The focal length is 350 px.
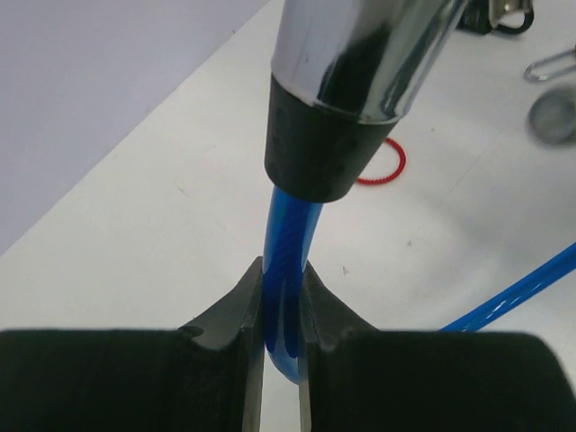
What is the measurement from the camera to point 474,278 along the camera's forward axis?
0.273 metres

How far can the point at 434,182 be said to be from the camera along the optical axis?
0.325 m

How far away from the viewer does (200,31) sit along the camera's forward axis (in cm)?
54.5

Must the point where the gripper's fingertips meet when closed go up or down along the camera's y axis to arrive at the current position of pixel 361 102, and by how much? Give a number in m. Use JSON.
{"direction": "up", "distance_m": 0.042}

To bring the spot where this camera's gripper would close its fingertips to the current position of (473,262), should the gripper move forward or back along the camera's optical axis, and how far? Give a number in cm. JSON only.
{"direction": "forward", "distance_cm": 13.0}

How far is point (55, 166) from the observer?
507 millimetres

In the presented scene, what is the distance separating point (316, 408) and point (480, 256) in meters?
0.264

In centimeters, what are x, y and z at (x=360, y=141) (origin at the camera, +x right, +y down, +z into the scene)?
(1.5, -1.7, 7.7)

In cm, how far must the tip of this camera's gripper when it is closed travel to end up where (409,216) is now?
20.4

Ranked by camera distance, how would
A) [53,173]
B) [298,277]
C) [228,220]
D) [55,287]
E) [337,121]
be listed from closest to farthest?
[337,121]
[298,277]
[228,220]
[55,287]
[53,173]

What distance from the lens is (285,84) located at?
0.071 meters

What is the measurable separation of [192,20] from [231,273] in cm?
40.8

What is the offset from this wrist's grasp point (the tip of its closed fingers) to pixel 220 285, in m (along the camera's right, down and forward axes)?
(-0.068, 0.047, 0.206)

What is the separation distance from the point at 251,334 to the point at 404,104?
5.9 cm

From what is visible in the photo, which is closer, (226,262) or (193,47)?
(226,262)

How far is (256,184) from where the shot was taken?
1.322 ft

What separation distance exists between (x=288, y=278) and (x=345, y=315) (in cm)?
2.6

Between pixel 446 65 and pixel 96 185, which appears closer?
pixel 446 65

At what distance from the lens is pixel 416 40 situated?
6.2cm

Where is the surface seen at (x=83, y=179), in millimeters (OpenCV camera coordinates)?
(-322, -65, 539)

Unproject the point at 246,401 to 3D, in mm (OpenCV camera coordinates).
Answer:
(-9, 35, 68)

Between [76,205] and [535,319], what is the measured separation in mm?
565

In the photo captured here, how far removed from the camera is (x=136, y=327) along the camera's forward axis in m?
0.368

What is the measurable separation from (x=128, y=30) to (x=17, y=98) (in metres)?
0.168

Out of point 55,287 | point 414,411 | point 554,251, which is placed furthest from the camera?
point 55,287

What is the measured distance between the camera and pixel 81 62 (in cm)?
46.3

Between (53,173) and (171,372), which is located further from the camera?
(53,173)
